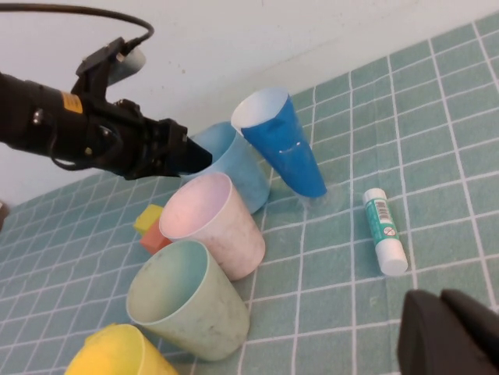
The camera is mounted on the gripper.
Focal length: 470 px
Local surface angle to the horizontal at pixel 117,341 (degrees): 65
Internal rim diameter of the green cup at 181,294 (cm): 7.0
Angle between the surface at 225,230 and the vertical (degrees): 7
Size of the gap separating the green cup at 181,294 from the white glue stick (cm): 11.1
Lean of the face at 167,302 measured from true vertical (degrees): 8
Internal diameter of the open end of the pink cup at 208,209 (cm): 6.9
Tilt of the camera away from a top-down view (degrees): 55
